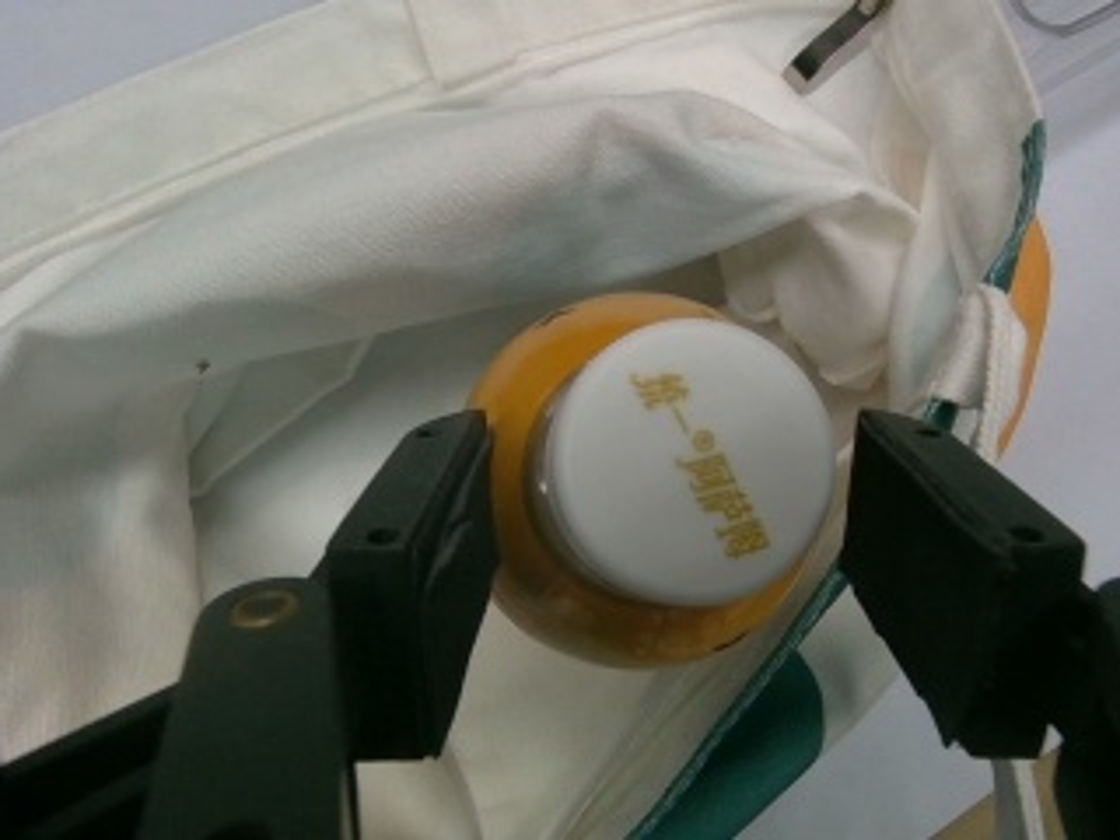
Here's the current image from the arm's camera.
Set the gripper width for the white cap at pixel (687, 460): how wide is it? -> 27 millimeters
